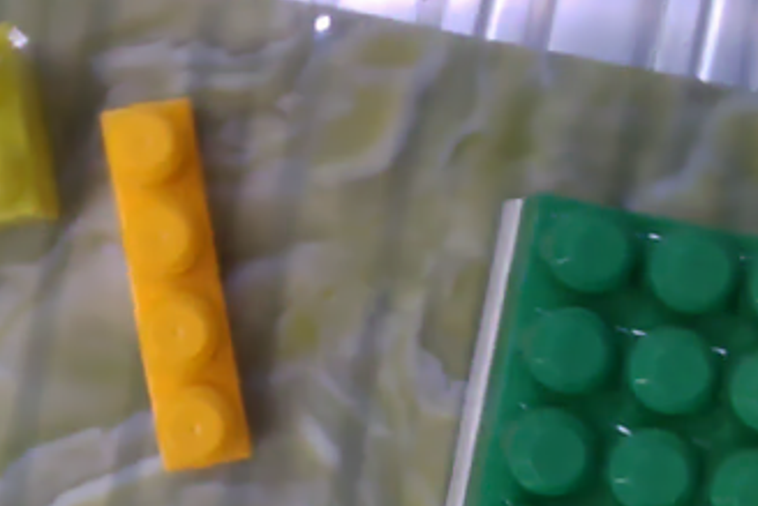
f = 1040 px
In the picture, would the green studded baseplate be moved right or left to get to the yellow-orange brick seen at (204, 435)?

Left.

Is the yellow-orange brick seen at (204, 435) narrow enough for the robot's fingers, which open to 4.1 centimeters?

Yep.

